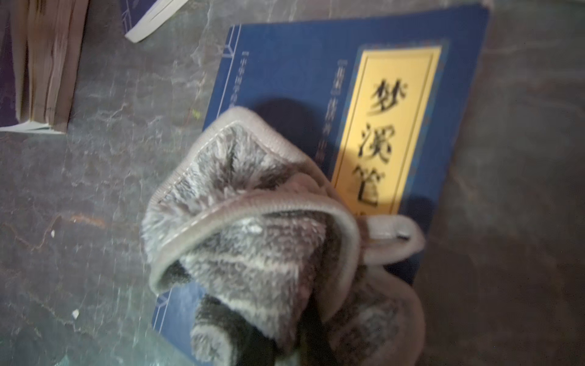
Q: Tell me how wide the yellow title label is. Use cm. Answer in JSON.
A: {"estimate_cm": 3.1}
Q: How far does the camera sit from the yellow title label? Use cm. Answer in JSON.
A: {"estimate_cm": 8.9}
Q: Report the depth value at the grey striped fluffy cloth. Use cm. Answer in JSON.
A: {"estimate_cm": 6.6}
